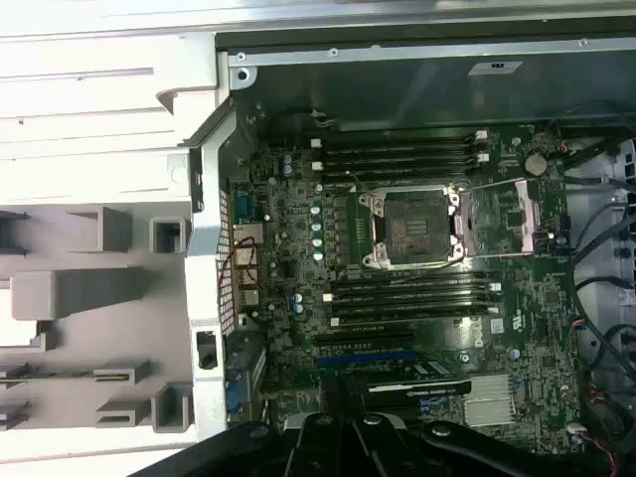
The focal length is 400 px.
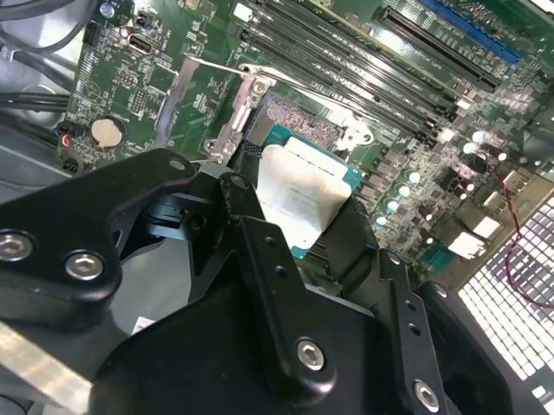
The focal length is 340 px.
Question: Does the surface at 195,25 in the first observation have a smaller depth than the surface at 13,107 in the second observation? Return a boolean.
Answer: False

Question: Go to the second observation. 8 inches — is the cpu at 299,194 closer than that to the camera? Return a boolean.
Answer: True

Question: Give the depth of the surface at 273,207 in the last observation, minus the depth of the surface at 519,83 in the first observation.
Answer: -5.0 inches.

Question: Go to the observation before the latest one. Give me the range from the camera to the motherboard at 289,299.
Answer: 14.0 inches.

